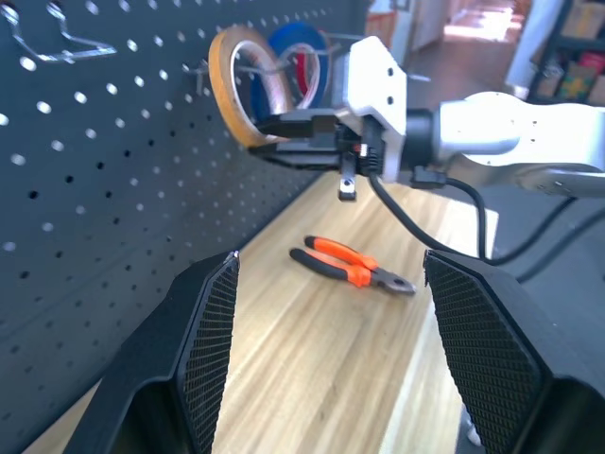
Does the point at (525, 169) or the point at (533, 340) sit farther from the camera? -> point at (525, 169)
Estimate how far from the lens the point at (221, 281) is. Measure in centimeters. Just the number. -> 8.6
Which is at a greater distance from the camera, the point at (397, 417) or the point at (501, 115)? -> point at (397, 417)
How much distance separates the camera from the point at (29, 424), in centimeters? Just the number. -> 28.1
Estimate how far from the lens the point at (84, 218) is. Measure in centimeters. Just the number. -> 25.8
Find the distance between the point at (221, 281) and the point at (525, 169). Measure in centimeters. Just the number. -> 26.3
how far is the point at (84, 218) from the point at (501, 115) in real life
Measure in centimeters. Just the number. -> 30.2
